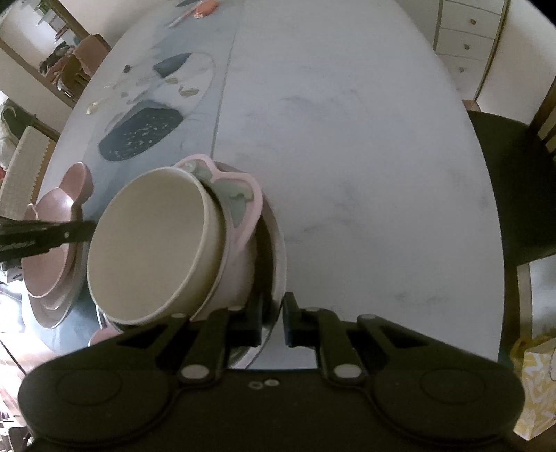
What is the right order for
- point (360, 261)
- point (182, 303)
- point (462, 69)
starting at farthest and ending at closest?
point (462, 69) → point (360, 261) → point (182, 303)

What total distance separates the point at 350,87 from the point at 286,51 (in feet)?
0.415

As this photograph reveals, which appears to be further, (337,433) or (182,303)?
(182,303)

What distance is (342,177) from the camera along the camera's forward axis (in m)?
0.229

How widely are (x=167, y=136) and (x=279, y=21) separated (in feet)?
0.944

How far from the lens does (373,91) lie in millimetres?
248

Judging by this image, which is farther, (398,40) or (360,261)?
(398,40)

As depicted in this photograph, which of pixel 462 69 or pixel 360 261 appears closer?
pixel 360 261

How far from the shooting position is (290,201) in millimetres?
236

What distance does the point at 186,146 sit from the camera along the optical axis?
0.293 metres

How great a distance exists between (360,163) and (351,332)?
18.7 centimetres

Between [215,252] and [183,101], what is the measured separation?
306mm

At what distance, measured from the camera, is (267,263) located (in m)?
0.140

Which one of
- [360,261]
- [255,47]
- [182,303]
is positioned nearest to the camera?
[182,303]

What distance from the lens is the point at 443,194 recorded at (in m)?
0.199

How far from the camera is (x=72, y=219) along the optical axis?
0.248 meters

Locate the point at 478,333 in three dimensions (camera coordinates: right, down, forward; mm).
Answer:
(177, 83, 158)

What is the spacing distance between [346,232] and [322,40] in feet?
0.966

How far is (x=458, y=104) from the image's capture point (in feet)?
0.706

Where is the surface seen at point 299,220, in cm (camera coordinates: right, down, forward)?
(2.4, -1.4, 22.9)

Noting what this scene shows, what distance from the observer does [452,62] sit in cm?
69.4

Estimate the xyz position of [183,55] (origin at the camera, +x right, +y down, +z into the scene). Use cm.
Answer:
(-16.6, -34.0, 37.7)

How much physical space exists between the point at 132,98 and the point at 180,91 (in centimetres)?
12.8
